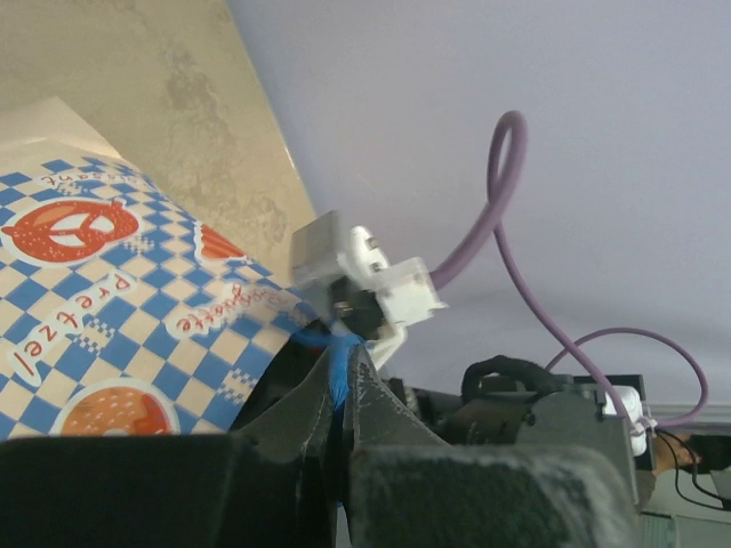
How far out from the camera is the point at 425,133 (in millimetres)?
685

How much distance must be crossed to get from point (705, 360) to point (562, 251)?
0.271 m

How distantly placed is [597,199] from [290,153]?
1.622 ft

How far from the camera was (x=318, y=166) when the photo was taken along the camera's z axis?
0.788m

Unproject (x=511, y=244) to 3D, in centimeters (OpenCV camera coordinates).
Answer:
(22.4, -5.3, 71.3)

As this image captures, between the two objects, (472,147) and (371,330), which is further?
(472,147)

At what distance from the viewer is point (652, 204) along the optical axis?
1.953 feet

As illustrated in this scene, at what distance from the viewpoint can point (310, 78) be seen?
0.717 metres

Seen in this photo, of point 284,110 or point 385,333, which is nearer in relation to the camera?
point 385,333

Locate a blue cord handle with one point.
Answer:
[338,368]

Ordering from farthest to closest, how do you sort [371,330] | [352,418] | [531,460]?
[371,330] → [352,418] → [531,460]

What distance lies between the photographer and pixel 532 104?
60.3 cm

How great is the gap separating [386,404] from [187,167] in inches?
22.12

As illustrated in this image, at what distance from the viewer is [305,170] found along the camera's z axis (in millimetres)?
793

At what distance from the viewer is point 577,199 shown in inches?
25.00

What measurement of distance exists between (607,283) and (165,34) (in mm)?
714

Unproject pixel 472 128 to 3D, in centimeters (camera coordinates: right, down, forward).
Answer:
(14.9, -22.0, 65.3)

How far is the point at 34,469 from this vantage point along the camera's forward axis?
3.1 cm
